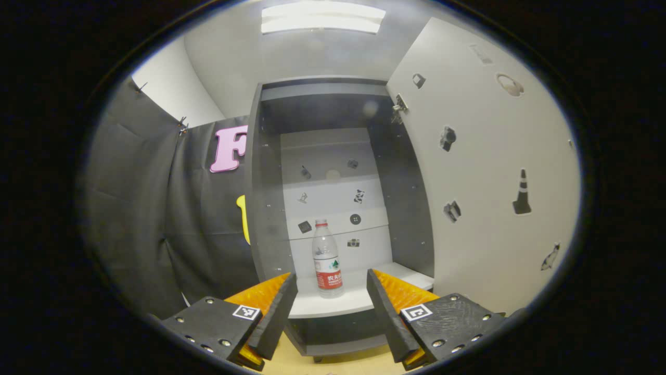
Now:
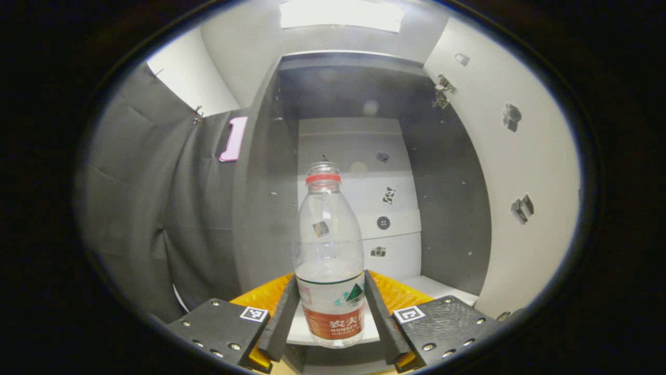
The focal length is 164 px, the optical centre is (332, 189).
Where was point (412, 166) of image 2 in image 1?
[379, 170]
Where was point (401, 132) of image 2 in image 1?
[370, 140]
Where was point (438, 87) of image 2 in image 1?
[395, 107]
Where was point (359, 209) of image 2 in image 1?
[334, 209]
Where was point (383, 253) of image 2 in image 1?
[357, 244]
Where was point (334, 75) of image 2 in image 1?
[308, 101]
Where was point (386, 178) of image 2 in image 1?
[356, 182]
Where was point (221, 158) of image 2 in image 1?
[212, 169]
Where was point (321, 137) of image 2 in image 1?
[300, 149]
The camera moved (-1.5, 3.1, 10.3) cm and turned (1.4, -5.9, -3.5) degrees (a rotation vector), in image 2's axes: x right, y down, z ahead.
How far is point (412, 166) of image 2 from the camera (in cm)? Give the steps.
Same point in image 1: (379, 170)
Lens distortion: too large to triangulate
Estimated depth ~ 46.7 cm
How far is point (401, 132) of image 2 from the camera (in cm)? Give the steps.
Same point in image 1: (370, 140)
Lens distortion: too large to triangulate
Estimated depth ~ 51.8 cm
